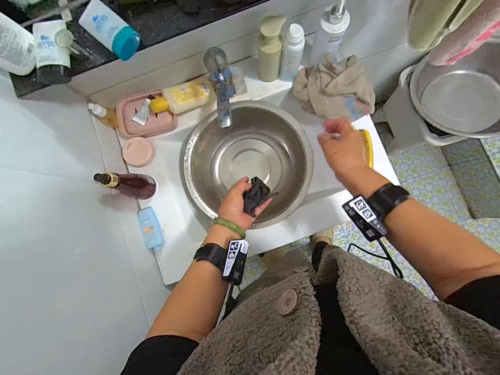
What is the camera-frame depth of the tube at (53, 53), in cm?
34.1
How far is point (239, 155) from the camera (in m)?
0.571
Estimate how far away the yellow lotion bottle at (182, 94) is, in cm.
55.0
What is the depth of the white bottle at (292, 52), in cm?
51.3
